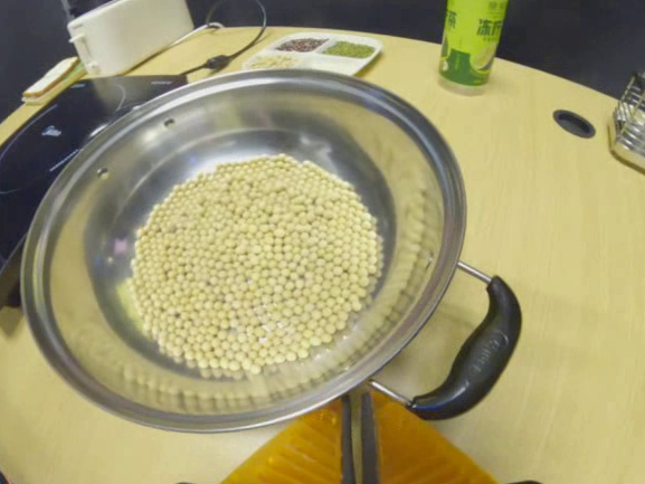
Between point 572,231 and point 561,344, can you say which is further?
point 572,231

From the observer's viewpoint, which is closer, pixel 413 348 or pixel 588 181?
pixel 413 348

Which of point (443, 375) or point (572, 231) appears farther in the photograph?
point (572, 231)

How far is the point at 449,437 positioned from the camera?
6.49 inches

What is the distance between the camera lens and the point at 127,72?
497 mm

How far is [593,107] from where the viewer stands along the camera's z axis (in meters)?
0.36

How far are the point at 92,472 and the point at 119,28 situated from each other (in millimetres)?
657

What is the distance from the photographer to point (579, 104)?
14.27 inches

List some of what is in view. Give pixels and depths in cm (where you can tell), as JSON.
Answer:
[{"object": "black induction cooktop", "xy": [12, 172]}, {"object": "small divided tray", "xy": [312, 51], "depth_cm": 42.7}, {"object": "green bottle", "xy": [473, 21], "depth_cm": 28.3}, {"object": "steel pot", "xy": [242, 250]}, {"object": "wooden table", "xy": [594, 295], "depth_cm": 20.4}, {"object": "white toaster", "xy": [130, 25], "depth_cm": 43.4}]

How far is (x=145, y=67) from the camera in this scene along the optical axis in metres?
0.50

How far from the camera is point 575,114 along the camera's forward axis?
0.34 m

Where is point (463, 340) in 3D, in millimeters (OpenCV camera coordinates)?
(86, 68, 201)

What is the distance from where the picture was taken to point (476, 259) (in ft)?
0.77

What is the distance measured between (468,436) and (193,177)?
0.27m

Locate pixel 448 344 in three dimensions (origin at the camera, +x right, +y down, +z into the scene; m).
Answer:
(0.076, 0.071, 0.200)

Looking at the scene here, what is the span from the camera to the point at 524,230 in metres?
0.25

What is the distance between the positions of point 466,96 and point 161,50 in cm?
54.8

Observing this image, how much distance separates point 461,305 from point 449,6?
1.142 feet
